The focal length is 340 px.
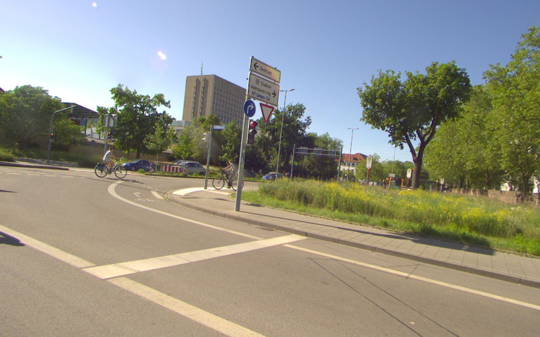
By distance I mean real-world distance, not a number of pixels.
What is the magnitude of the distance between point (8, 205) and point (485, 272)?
11323 mm

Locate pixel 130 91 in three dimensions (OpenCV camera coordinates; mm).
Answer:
(-21642, -11404, 53905)

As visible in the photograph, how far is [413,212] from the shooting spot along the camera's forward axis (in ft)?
41.2

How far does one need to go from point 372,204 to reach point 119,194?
10.2 m

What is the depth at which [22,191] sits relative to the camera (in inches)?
445

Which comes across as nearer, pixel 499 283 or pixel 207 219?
pixel 499 283

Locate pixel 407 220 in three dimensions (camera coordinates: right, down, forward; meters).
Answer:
(5.10, 1.86, 12.51)

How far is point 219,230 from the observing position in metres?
8.84

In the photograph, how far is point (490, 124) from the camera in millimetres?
33492

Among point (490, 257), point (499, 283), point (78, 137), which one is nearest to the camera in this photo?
point (499, 283)

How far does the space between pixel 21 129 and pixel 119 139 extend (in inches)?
593

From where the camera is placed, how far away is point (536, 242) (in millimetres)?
9642

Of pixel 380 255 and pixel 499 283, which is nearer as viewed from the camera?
pixel 499 283

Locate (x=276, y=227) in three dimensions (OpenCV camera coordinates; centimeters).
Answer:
(19, 169, 1016)

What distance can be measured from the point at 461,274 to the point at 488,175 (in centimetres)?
5471

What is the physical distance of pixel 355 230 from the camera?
423 inches

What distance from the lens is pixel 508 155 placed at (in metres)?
35.1

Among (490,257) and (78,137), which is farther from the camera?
(78,137)

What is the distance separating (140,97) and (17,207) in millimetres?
49732

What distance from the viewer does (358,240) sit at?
915cm

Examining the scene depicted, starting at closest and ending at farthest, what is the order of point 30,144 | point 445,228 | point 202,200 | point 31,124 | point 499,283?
1. point 499,283
2. point 445,228
3. point 202,200
4. point 31,124
5. point 30,144

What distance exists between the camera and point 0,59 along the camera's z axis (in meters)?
57.3

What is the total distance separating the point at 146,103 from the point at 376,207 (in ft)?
165
